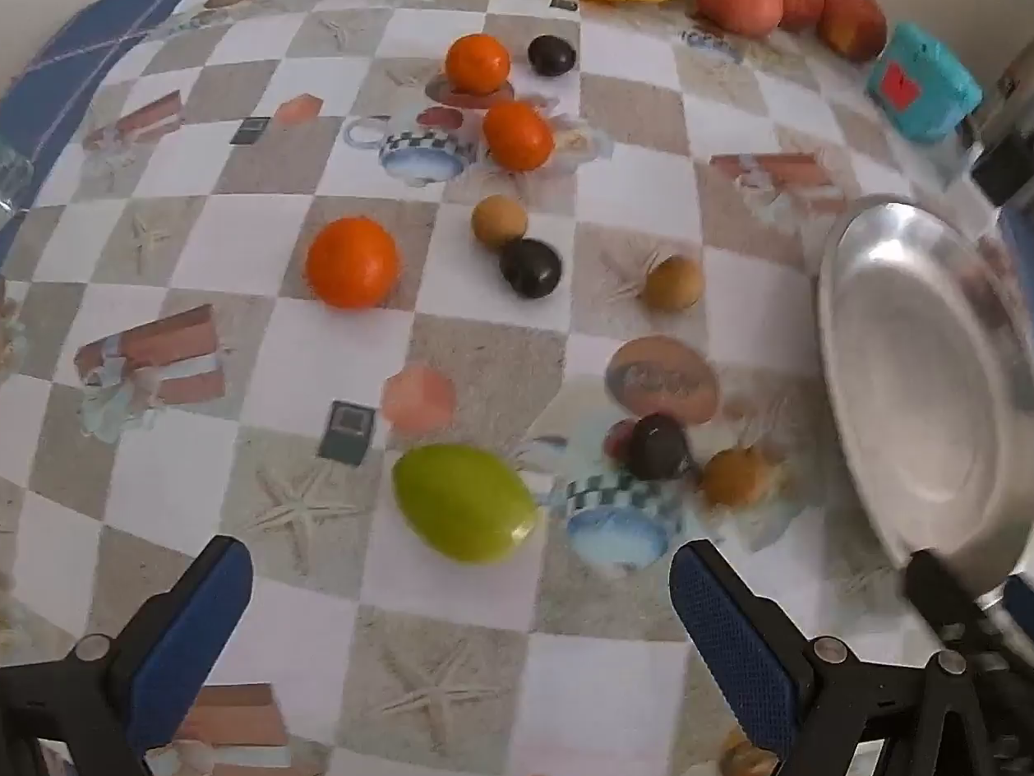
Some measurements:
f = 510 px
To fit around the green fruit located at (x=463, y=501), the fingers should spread 4.9 centimetres.
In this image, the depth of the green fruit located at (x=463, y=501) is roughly 16.4 centimetres.
